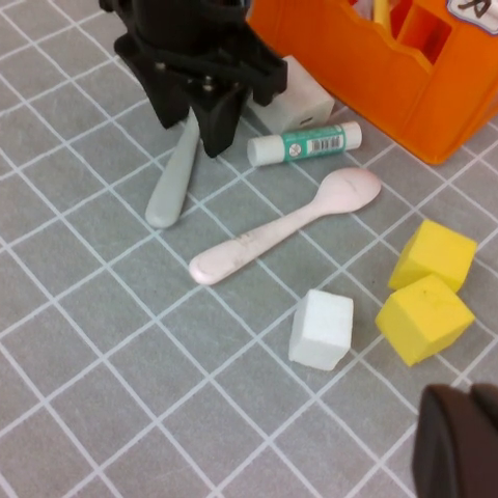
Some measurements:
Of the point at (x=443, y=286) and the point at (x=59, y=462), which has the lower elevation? It's the point at (x=59, y=462).
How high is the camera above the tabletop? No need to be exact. It's 35cm up.
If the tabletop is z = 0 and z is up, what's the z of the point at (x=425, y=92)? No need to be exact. Its height is 5cm.
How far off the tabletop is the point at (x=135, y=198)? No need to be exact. It's 0cm up.
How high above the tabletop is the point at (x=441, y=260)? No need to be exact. Its height is 4cm.
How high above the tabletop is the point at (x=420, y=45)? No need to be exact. Its height is 7cm.
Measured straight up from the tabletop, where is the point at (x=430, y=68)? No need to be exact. It's 7cm up.
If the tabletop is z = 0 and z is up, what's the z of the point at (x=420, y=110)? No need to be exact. Its height is 4cm.
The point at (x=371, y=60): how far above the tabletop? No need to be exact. Its height is 5cm.
